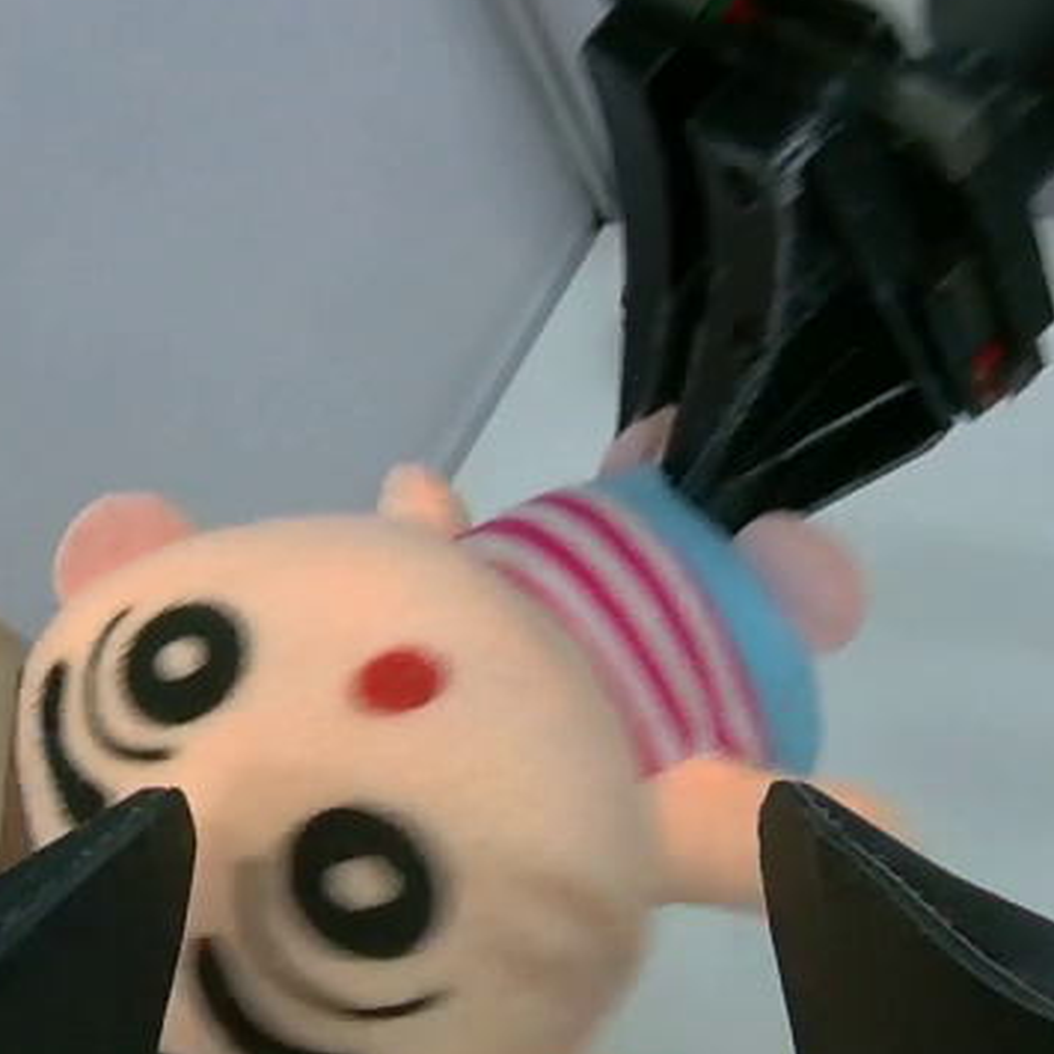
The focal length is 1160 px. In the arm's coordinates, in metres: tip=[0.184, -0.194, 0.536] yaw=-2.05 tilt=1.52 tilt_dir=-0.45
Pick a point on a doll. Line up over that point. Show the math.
Doll: at (458, 746)
Where the gripper would land: (581, 919)
Error right in the picture ≈ -0.009 m
Error up in the picture ≈ 0.021 m
Picture right, in the arm's axes = (cos(yaw), sin(yaw)) = (cos(-2.05), sin(-2.05)) = (-0.461, -0.887)
Picture up, in the arm's axes = (-sin(yaw), cos(yaw)) = (0.887, -0.461)
Move = error right × picture right + error up × picture up = -0.009 × (-0.461, -0.887) + 0.021 × (0.887, -0.461) = (0.023, -0.002) m
Goal = tip + move = (0.184, -0.194) + (0.023, -0.002) = (0.207, -0.196) m
Length of the move = √(0.023² + (-0.002)²) = 0.023 m
Lined up already (within 0.02 m)? 0.023 ≥ 0.02, so no
